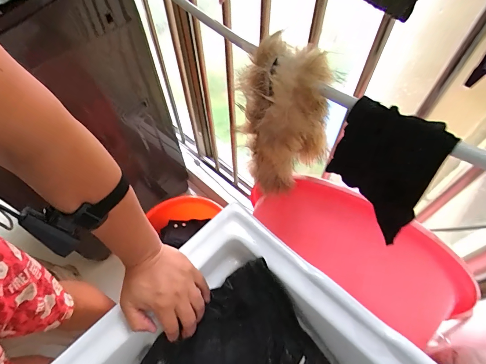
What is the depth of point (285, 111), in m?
0.440
